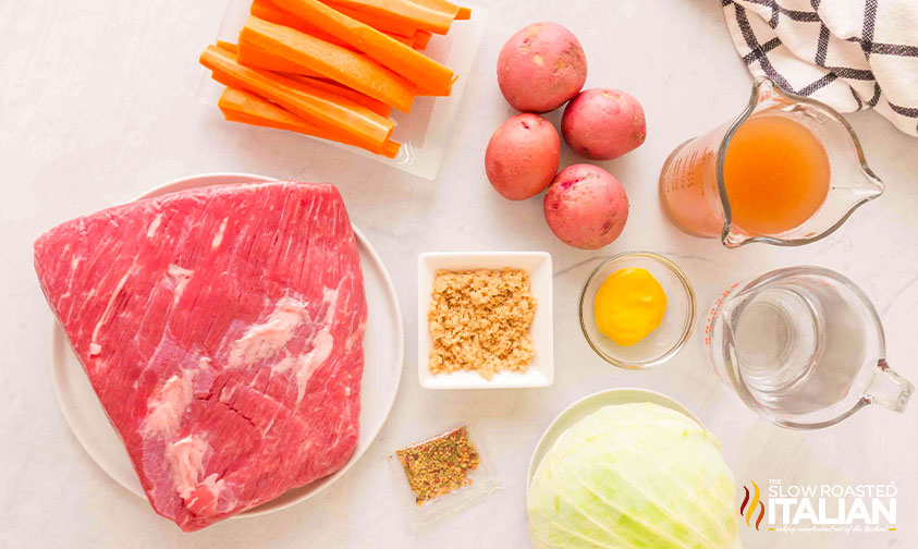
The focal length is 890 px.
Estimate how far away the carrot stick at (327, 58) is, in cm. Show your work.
Edge pixels: (244, 25), (415, 98)
Physical span: about 13.0 cm
Apparent span = sqrt((415 - 244)^2 + (98 - 25)^2) = 186 px
Distance from the camera = focal length * physical span / apparent span = 890 * 13.0 / 186 = 62.2 cm
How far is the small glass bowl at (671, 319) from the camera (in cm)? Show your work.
Edge pixels: (578, 310), (697, 310)
Physical span: about 8.9 cm
Apparent span = 697 - 578 = 119 px
Distance from the camera = focal length * physical span / apparent span = 890 * 8.9 / 119 = 66.6 cm
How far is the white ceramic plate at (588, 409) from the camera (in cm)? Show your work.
Edge pixels: (524, 486), (699, 420)
Physical span: about 13.9 cm
Apparent span = sqrt((699 - 524)^2 + (486 - 420)^2) = 187 px
Distance from the camera = focal length * physical span / apparent span = 890 * 13.9 / 187 = 66.2 cm
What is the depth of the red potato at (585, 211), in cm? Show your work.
Edge pixels: (542, 206), (629, 206)
Physical span: about 6.2 cm
Apparent span = 629 - 542 = 87 px
Distance from the camera = focal length * physical span / apparent span = 890 * 6.2 / 87 = 63.4 cm
